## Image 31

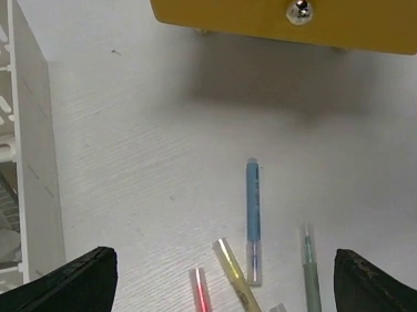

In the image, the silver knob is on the right.
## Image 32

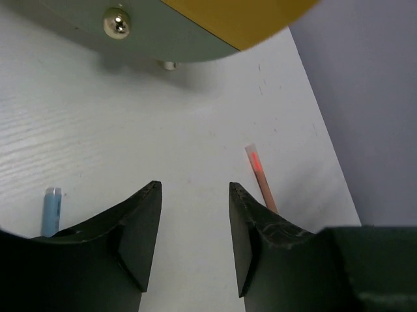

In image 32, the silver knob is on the left.
